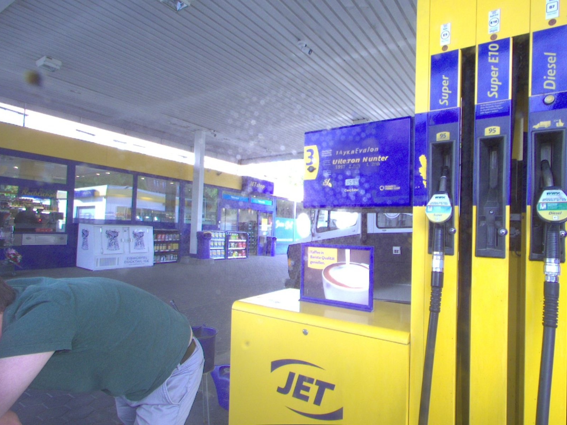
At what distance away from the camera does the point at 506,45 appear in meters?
1.05

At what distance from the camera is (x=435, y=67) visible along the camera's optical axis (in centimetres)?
116

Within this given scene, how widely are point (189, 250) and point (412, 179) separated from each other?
12647 mm

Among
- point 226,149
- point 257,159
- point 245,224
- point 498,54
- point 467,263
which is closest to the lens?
point 498,54

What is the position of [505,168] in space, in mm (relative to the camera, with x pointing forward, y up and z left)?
(1274, 160, -831)

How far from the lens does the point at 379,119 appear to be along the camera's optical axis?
133cm

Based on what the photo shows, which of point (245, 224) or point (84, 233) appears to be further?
point (245, 224)

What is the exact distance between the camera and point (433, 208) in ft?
4.20

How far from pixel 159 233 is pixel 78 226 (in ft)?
7.63

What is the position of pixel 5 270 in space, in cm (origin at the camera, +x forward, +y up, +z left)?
(781, -122, 604)

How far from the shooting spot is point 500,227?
1.13 metres

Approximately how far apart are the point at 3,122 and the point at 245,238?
29.1ft

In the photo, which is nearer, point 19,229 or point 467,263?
point 467,263

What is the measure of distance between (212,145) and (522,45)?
14.6 metres

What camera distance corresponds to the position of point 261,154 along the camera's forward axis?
16.5m

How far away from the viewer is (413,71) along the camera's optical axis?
1156 millimetres

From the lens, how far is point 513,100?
1.10 m

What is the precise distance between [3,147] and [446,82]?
34.9 ft

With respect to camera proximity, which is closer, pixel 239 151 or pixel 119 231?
pixel 119 231

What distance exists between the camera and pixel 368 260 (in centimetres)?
592

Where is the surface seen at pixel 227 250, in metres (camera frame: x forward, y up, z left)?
(14.19, -1.50, 2.25)

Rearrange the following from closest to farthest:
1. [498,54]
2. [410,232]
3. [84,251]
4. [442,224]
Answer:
[498,54]
[442,224]
[410,232]
[84,251]

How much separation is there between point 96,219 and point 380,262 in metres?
8.76
